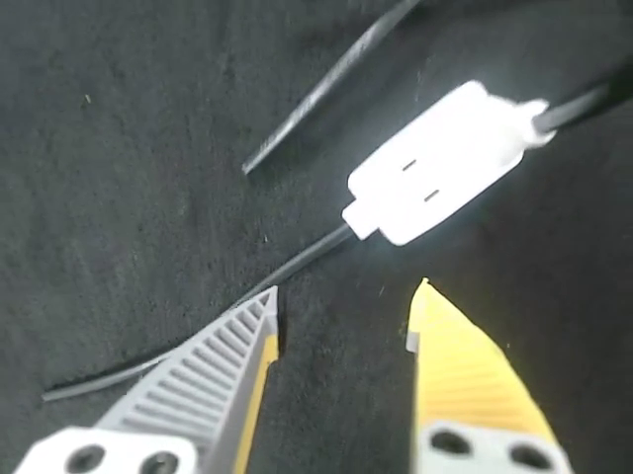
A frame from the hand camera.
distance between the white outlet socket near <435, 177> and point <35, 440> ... 0.174 metres.
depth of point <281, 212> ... 0.158 metres.
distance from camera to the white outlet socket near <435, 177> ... 0.137 metres.
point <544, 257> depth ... 0.164 metres.
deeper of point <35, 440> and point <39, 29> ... Point <35, 440>.
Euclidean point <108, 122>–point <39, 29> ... 0.036 metres.
